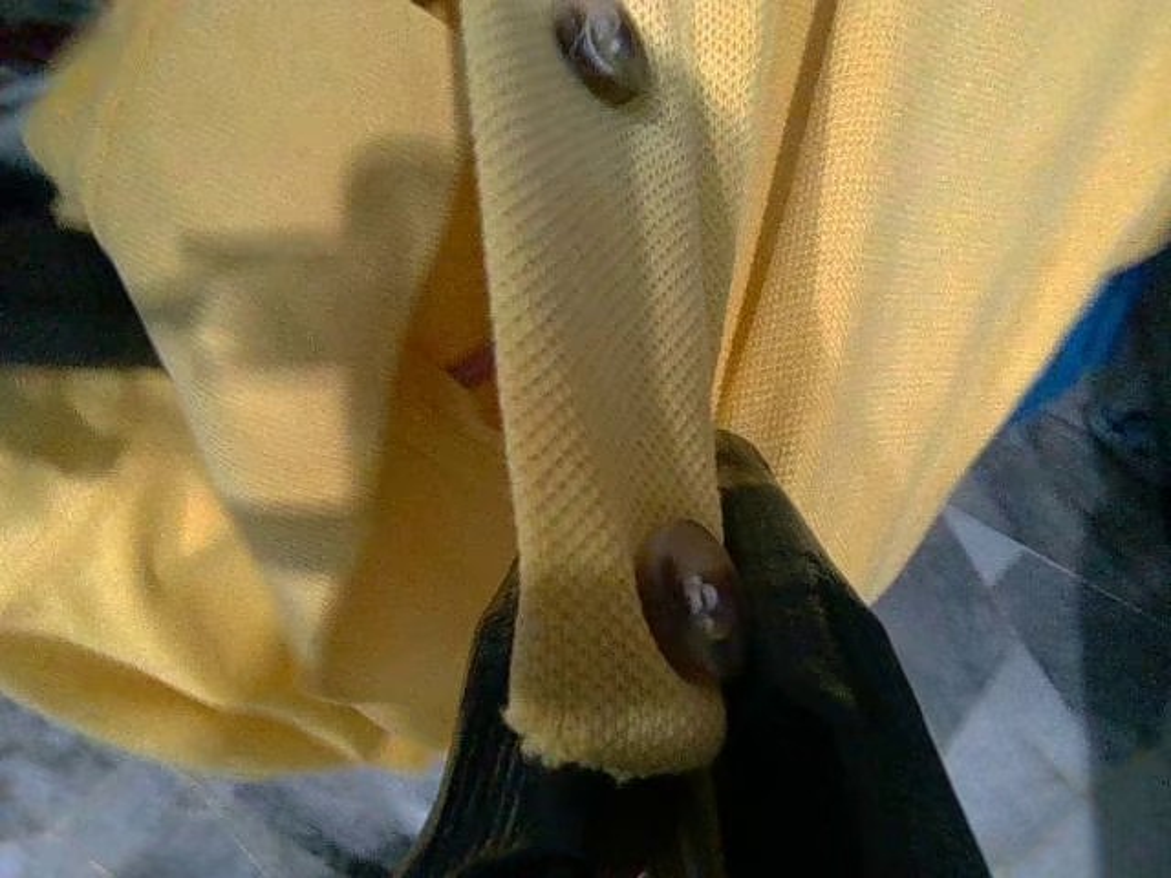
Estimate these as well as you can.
Q1. Say the depth of the brown button at (688, 586).
A1. Roughly 61 mm

Q2. What's the real length of the brown button at (688, 586), longest dimension?
A2. Roughly 13 mm

